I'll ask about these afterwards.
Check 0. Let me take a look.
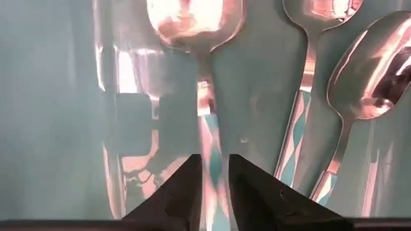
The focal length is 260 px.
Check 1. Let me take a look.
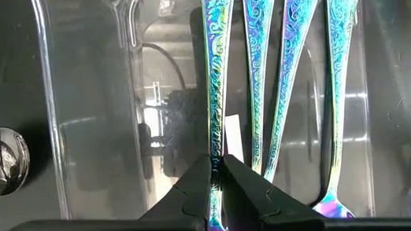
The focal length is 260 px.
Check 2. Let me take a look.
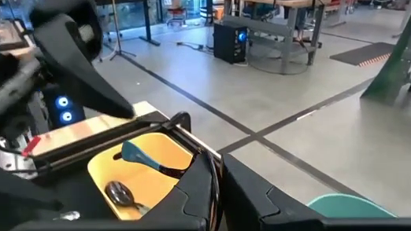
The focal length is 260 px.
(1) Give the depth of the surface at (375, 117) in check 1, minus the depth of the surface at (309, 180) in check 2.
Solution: -1.453 meters.
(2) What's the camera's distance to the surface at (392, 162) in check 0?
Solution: 0.138 meters.
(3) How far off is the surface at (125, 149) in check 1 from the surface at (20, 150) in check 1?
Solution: 0.058 meters.
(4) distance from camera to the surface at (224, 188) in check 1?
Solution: 0.094 meters.
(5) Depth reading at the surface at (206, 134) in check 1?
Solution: 0.163 meters.
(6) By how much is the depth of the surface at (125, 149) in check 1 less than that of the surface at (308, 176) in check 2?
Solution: 1.499 meters.
